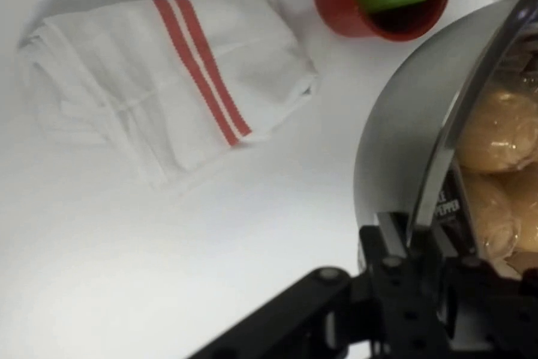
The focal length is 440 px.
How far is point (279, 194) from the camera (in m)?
0.407
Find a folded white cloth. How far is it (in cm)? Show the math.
Location: (141, 88)
Edges: (28, 104), (312, 62)
Span in pixels = sqrt((312 - 28)**2 + (104 - 62)**2) = 287 px
Actual span ~ 20.7 cm
Distance from the camera = focal length * actual span / span in pixels = 440 * 20.7 / 287 = 31.7 cm
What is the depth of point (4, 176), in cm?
31.1
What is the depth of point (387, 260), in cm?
13.0
